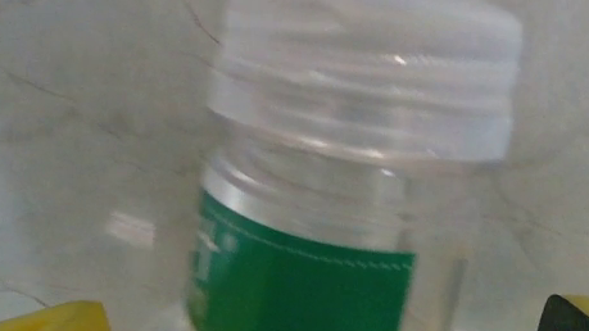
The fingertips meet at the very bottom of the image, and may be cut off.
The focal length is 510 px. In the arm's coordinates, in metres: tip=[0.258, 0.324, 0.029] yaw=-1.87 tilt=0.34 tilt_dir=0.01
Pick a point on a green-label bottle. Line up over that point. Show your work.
Green-label bottle: at (298, 327)
Going straight down, the gripper lands at: (331, 291)
Offset right in the picture: about 0.001 m
Offset up in the picture: about 0.017 m (measured in the arm's xy plane; from this camera angle, the point appears below the landing spot)
Picture right, in the arm's axes = (cos(yaw), sin(yaw)) = (cos(-1.87), sin(-1.87)) = (-0.295, -0.956)
Picture up, in the arm's axes = (-sin(yaw), cos(yaw)) = (0.956, -0.295)
Move = offset right * picture right + offset up * picture up = 0.001 * (-0.295, -0.956) + 0.017 * (0.956, -0.295) = (0.016, -0.006) m
Goal = tip + move = (0.258, 0.324) + (0.016, -0.006) = (0.274, 0.318) m
Distance to move = sqrt(0.016^2 + (-0.006)^2) = 0.017 m
Lined up already (within 0.02 m)? 0.017 < 0.02, so yes
